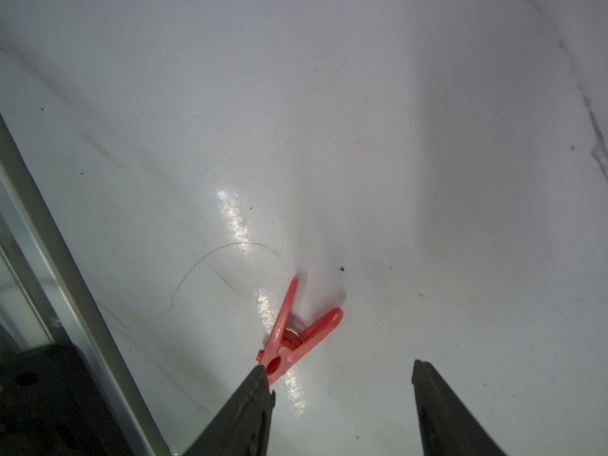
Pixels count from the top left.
**How far is the red clothespin laterally from where the fingertips are, in millimetres? A rough figure will do. Tell me briefly.**
Looks like 22 mm left.

**If the hand keeps moving straight where it points, how far until the fingertips are level with the red clothespin, in millimetres? A rough figure will do. Tell me briefly.**
Roughly 25 mm.

